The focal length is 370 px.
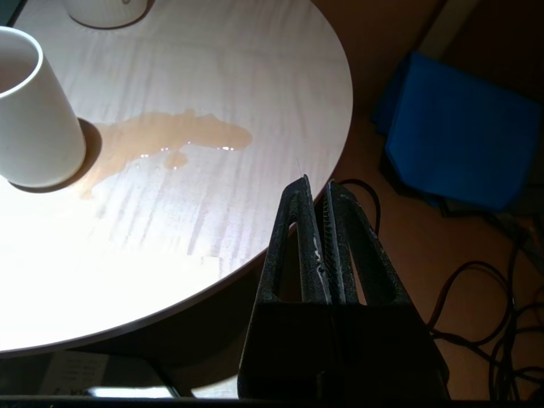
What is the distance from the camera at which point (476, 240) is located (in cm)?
65.9

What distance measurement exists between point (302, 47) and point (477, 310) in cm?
50.5

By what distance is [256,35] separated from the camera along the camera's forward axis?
44.6cm

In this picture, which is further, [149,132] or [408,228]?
[408,228]

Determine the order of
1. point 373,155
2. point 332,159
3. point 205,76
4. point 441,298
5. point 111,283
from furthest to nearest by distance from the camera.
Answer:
point 373,155
point 441,298
point 205,76
point 332,159
point 111,283

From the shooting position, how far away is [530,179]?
2.248 ft

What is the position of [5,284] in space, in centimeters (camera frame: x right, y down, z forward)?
(-19.1, 5.8, 26.9)

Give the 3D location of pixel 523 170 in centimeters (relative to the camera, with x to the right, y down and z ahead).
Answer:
(47.9, -6.5, 66.4)

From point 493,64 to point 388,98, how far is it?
0.698 feet

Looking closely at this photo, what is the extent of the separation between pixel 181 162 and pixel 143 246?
0.09m

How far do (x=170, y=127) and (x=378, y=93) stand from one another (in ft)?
2.07

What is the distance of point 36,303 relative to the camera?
26.3cm

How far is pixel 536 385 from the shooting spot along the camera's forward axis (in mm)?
532

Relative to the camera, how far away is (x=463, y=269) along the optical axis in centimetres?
62.9

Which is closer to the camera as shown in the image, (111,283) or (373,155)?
(111,283)

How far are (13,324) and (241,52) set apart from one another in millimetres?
341

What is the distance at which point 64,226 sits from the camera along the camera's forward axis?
29.6 centimetres

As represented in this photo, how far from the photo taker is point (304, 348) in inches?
2.84

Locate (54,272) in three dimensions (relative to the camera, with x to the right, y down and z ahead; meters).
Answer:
(-0.160, 0.051, 0.276)

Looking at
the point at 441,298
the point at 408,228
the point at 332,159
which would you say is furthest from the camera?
the point at 408,228

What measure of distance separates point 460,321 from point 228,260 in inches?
18.74

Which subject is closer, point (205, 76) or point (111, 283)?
point (111, 283)

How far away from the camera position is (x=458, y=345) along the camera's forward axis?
560 mm
